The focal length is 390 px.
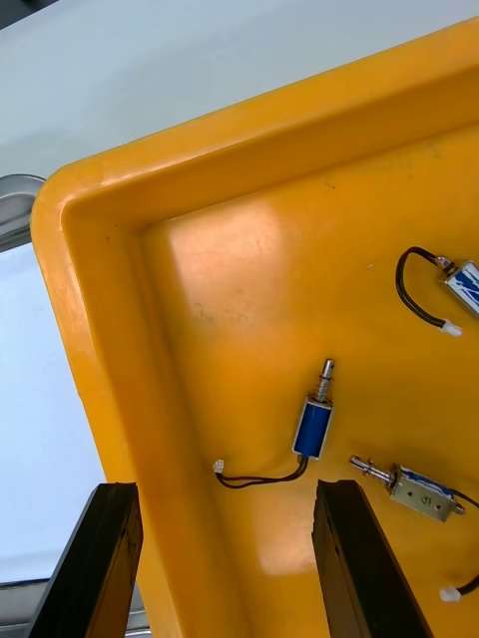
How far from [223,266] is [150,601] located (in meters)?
0.162

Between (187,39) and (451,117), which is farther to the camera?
(187,39)

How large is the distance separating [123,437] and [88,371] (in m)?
0.032

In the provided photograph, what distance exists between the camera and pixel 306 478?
22.0 cm

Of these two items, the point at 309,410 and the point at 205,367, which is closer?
the point at 309,410

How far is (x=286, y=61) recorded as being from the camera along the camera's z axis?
202 mm

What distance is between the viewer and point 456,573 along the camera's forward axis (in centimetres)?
21.0

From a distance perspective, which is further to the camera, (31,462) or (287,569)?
(31,462)

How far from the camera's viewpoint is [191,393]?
0.747 ft

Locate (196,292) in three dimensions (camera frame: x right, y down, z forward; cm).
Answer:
(-1.9, -0.9, 22.1)

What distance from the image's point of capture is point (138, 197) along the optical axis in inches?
6.76

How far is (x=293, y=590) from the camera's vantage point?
0.753 feet

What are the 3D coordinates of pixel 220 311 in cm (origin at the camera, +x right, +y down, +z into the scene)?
(-0.6, 0.1, 22.0)

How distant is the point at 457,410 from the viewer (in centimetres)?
20.1

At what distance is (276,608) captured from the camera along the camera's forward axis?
0.233 meters

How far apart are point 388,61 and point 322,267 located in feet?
0.319

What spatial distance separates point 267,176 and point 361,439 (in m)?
0.147
